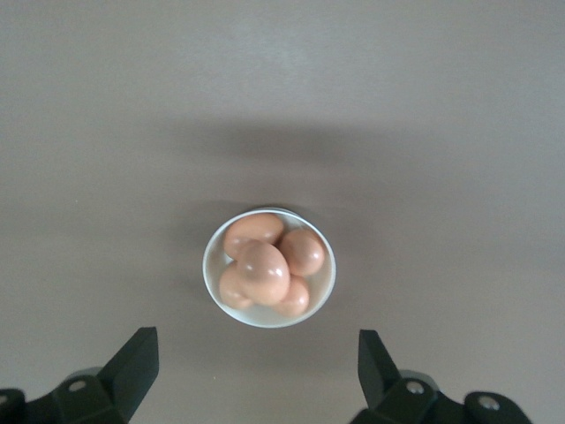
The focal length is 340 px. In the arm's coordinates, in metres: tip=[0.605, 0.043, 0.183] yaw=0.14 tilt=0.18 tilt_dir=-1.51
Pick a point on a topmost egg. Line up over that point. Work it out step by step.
Topmost egg: at (263, 227)
Spot straight below the gripper: (273, 230)
Error right in the picture ≈ -0.009 m
Error up in the picture ≈ 0.003 m
Picture right, in the arm's axes = (cos(yaw), sin(yaw)) = (cos(0.14), sin(0.14)) = (0.990, 0.140)
Picture up, in the arm's axes = (-sin(yaw), cos(yaw)) = (-0.140, 0.990)
Move = error right × picture right + error up × picture up = -0.009 × (0.990, 0.140) + 0.003 × (-0.140, 0.990) = (-0.009, 0.002) m
New position = tip + move = (0.605, 0.043) + (-0.009, 0.002) = (0.596, 0.045) m
Length of the move = √((-0.009)² + 0.002²) = 0.009 m
Lined up already (within 0.02 m)? 0.009 < 0.02, so yes
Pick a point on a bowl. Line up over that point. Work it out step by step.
Bowl: at (258, 315)
Spot straight below the gripper: (273, 230)
Error right in the picture ≈ -0.017 m
Error up in the picture ≈ -0.089 m
Picture right, in the arm's axes = (cos(yaw), sin(yaw)) = (cos(0.14), sin(0.14)) = (0.990, 0.140)
Picture up, in the arm's axes = (-sin(yaw), cos(yaw)) = (-0.140, 0.990)
Move = error right × picture right + error up × picture up = -0.017 × (0.990, 0.140) + (-0.089) × (-0.140, 0.990) = (-0.004, -0.090) m
New position = tip + move = (0.605, 0.043) + (-0.004, -0.090) = (0.601, -0.047) m
Length of the move = √((-0.004)² + (-0.090)²) = 0.090 m
Lined up already (within 0.02 m)? 0.090 ≥ 0.02, so no
